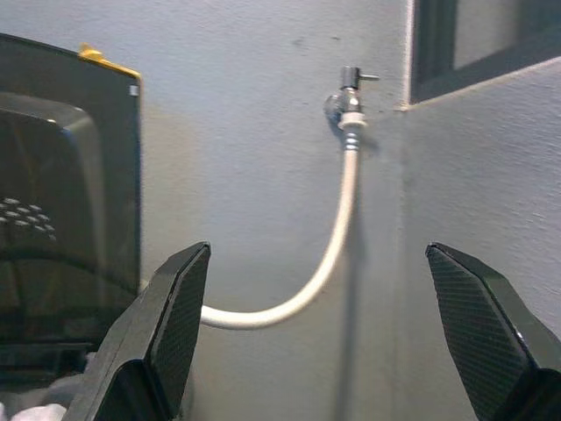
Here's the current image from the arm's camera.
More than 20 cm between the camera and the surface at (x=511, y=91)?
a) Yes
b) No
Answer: a
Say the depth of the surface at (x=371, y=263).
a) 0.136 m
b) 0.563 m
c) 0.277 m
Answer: b
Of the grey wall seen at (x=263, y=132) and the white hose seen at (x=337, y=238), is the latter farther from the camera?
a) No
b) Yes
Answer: a
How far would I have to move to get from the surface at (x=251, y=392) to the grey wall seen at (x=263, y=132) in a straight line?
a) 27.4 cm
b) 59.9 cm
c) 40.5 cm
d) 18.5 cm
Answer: c
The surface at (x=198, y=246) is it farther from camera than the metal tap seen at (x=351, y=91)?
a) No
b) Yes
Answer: a
